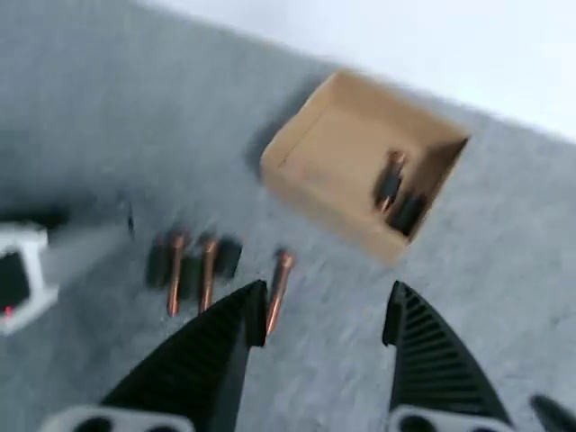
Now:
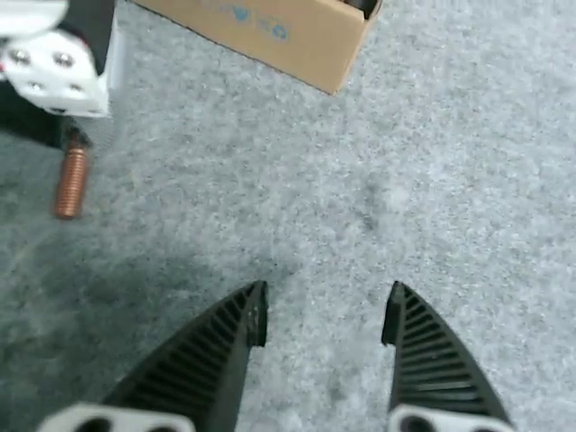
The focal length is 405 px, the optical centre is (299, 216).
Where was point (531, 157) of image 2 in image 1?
[514, 322]
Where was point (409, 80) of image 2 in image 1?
[439, 258]
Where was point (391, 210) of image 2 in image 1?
hidden
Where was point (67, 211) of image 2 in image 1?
hidden
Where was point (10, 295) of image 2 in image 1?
hidden
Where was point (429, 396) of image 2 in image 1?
on the gripper
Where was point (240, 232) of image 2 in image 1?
[325, 354]
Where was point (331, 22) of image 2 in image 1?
[387, 245]
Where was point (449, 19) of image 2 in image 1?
[478, 209]
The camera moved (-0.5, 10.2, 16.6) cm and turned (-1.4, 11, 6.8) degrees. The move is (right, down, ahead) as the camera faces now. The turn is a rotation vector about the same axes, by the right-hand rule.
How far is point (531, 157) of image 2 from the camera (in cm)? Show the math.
Same point in image 1: (514, 322)
Lens distortion: small
With the camera's turn undone = (514, 322) rotated by (1.4, -11, -6.8) degrees = (431, 284)
Parallax in y = 284 - 157 = 127 px
Pixels from centre = 284 - 216 = 68 px
Depth = (focal length * move down - pixels from centre * move ahead) / parallax = (405 * 10.2 - 68 * 16.6) / 127 = (4131 - 1128.8) / 127 = 3002.2 / 127 = 23.6 cm
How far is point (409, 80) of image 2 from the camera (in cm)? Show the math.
Same point in image 1: (439, 258)
Lens distortion: small
With the camera's turn undone = (439, 258) rotated by (1.4, -11, -6.8) degrees = (360, 235)
Parallax in y = 235 - 80 = 155 px
Pixels from centre = 235 - 216 = 19 px
Depth = (focal length * move down - pixels from centre * move ahead) / parallax = (405 * 10.2 - 19 * 16.6) / 155 = (4131 - 315.4) / 155 = 3815.6 / 155 = 24.6 cm
